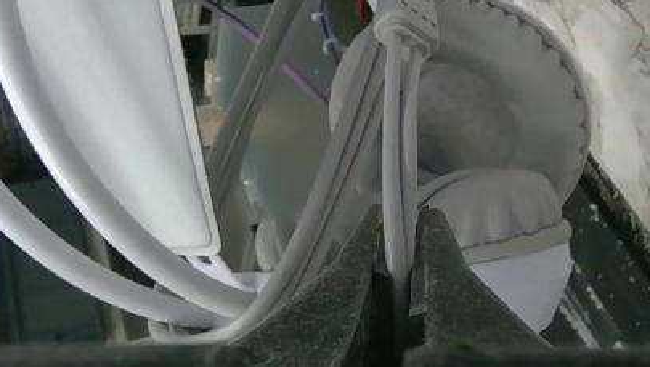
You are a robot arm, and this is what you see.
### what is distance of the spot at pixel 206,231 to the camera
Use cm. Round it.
About 16 centimeters.

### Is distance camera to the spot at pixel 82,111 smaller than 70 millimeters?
no

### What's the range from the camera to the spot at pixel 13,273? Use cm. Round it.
218 centimeters, roughly.

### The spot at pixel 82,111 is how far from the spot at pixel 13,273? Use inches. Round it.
86 inches

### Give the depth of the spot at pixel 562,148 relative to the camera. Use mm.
That's 230 millimeters.

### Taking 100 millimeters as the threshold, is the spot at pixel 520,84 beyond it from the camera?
yes

